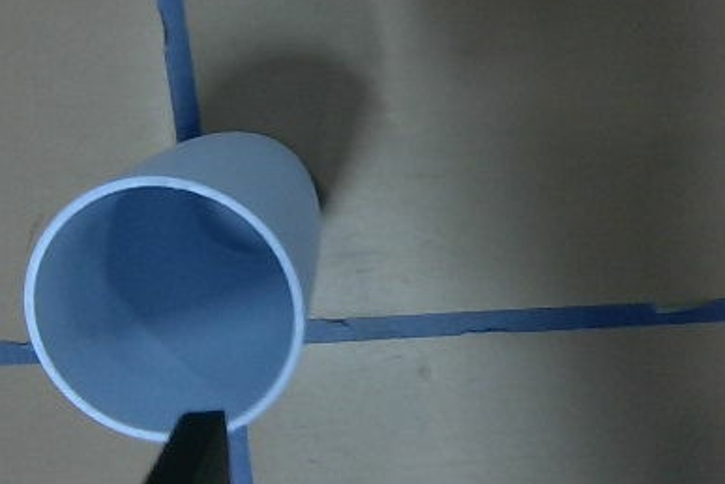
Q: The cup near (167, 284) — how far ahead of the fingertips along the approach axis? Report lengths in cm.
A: Around 14.9 centimeters
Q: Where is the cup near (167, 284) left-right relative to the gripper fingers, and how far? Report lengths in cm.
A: Left 10.4 centimeters
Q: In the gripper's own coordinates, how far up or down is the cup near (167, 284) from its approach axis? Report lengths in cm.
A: Down 2.0 centimeters
